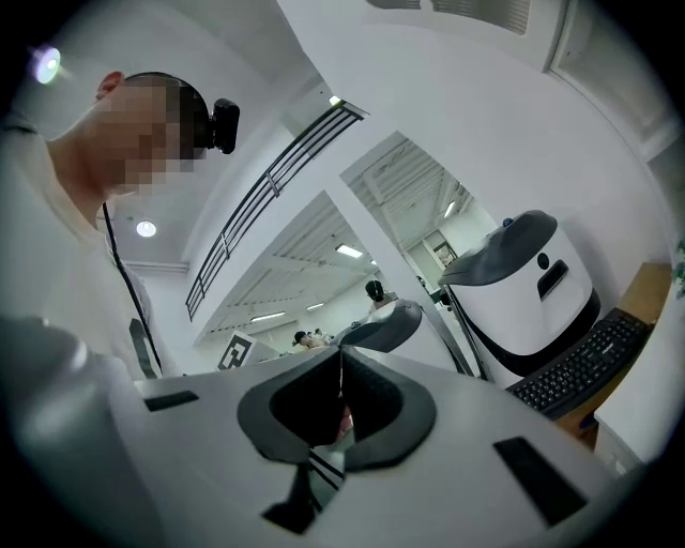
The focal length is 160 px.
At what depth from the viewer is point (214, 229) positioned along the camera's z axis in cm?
313.2

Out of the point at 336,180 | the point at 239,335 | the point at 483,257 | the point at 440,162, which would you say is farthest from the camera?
the point at 336,180

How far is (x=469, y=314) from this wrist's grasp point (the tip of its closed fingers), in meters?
0.73

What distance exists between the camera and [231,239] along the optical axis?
107.86 inches

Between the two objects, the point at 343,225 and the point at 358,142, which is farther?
the point at 343,225

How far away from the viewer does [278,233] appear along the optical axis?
1953mm

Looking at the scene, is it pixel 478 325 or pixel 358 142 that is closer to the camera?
pixel 478 325

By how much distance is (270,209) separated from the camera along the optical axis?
2.01 m

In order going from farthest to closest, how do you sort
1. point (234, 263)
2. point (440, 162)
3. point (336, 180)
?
point (234, 263) > point (336, 180) > point (440, 162)

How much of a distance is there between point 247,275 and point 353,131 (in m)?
2.52

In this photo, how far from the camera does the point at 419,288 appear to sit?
118.2 cm

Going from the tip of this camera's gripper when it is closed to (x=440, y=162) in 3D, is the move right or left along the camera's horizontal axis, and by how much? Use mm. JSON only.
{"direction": "right", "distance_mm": 890}

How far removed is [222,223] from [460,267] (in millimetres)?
4050

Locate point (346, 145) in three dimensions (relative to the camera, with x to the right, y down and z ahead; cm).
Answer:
(6.9, -141.8, 157.3)

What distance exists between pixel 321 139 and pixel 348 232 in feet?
5.72

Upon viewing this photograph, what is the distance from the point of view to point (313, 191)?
173.2 centimetres

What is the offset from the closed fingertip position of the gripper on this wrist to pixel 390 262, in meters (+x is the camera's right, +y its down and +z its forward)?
(0.423, -0.111, 1.207)

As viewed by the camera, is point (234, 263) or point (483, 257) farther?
point (234, 263)

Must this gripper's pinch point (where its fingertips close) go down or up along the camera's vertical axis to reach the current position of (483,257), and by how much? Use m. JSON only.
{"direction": "up", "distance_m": 0.095}

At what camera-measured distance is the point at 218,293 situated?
2.74 m

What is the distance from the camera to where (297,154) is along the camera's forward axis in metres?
2.21

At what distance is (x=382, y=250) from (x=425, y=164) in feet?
8.10

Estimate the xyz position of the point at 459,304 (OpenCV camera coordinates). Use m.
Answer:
(0.537, 0.157, 0.622)

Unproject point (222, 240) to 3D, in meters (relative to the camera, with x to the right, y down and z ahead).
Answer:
(-2.514, -0.625, 2.975)

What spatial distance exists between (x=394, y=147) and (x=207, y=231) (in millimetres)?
4224

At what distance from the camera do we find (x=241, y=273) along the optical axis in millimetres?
2305

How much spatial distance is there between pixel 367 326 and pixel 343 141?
1980 millimetres
